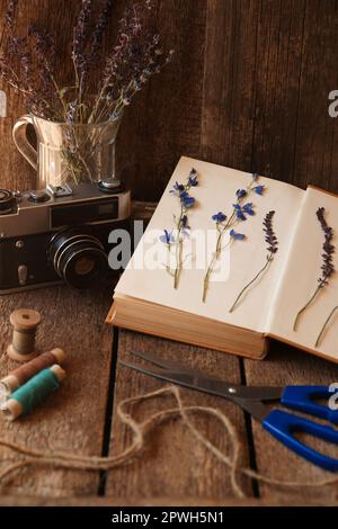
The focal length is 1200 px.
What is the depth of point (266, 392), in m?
0.997
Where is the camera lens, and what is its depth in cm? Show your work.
Pixel: (79, 258)
Endpoints: (54, 236), (101, 279)
Apparent size = √((101 − 54)² + (279 − 236)²) = 64 px
Actual size ≈ 5.8 cm
Depth = focal length × actual size ÷ apparent size = 1200 × 5.8 ÷ 64 = 108.8 cm
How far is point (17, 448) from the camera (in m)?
0.930
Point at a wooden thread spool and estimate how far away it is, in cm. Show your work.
Pixel: (24, 334)
Endpoints: (19, 361), (27, 308)
Apparent size = √((27 − 19)² + (361 − 308)²) = 54 px
Actual size ≈ 4.5 cm
Depth = focal length × actual size ÷ apparent size = 1200 × 4.5 ÷ 54 = 100.0 cm
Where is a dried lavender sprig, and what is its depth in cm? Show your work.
Pixel: (268, 258)
Endpoints: (232, 311), (275, 212)
Apparent size = √((275 − 232)² + (311 − 212)²) = 108 px
Actual size ≈ 10.0 cm
Depth = focal length × actual size ÷ apparent size = 1200 × 10.0 ÷ 108 = 111.1 cm
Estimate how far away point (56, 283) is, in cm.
113.9
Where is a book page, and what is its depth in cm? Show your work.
Pixel: (199, 254)
Endpoints: (152, 302), (290, 185)
Apparent size = √((290 − 152)² + (302 − 185)²) = 181 px
Actual size ≈ 16.5 cm
Depth = focal length × actual size ÷ apparent size = 1200 × 16.5 ÷ 181 = 109.4 cm
